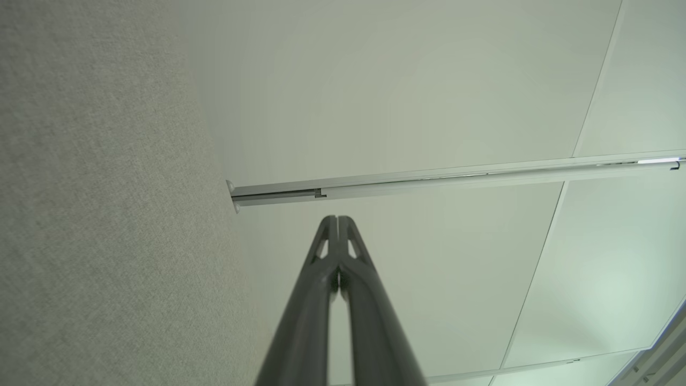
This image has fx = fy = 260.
Is the point at (439, 82) or is the point at (240, 194) the farther one from the camera?
Answer: The point at (240, 194).
Is the point at (441, 247) or is the point at (521, 347) the farther one from the camera?
Answer: The point at (521, 347).
Is the point at (283, 257) or is the point at (573, 303) the farther one from the camera?
Answer: The point at (573, 303).
